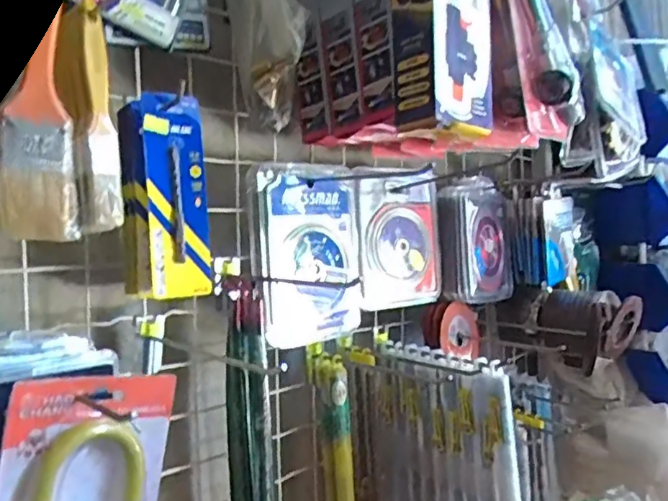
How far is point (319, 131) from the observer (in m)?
0.58

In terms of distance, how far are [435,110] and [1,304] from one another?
39.8cm

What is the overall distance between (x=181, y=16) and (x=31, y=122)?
25.1 centimetres

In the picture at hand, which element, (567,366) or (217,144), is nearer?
(217,144)

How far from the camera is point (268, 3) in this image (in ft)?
1.67

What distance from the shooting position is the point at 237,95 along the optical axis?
57.3 cm

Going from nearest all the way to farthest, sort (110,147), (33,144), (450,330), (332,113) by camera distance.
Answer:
(33,144) → (110,147) → (332,113) → (450,330)

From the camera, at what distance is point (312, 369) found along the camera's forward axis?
2.149 ft

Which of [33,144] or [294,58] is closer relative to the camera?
[33,144]

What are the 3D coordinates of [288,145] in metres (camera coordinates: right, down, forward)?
(-0.055, -0.126, 0.676)

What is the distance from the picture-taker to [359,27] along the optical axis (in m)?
0.56

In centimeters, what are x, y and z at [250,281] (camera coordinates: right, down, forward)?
(-8.1, 2.9, 54.0)

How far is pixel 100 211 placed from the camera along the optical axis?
15.84 inches

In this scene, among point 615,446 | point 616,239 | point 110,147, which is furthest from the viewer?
point 616,239

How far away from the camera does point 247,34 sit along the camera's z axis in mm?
532

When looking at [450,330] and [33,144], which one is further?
[450,330]

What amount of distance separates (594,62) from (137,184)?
621 millimetres

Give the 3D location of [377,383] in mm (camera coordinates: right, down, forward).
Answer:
(54, 165, 698)

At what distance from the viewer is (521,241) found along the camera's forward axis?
85.4 cm

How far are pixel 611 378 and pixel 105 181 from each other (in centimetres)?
85.9

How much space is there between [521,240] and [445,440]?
0.35 metres

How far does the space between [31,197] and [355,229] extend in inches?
15.70

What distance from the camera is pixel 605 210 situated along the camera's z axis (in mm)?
962
